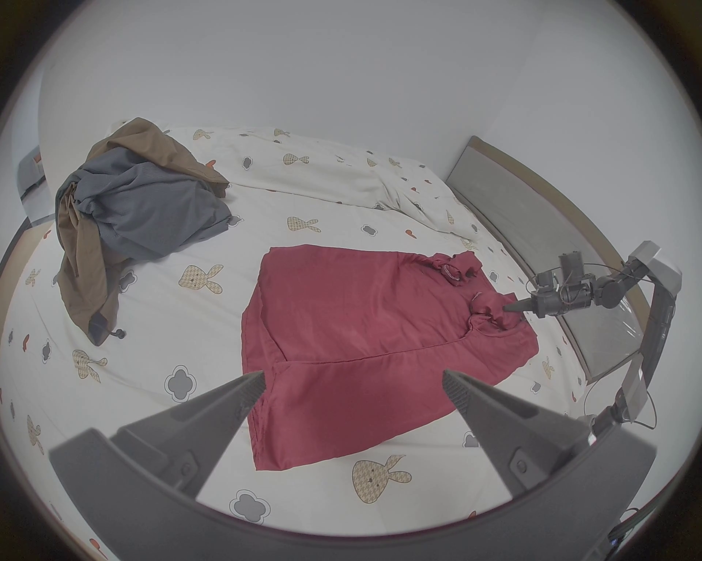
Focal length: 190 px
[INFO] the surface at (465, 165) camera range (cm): 103
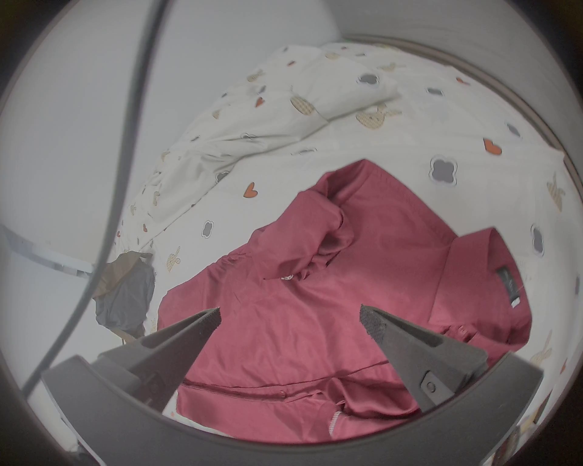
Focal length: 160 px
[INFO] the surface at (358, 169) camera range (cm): 19
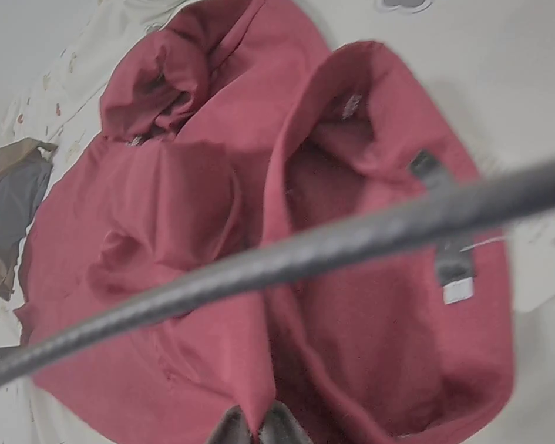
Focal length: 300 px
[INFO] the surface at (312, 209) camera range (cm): 15
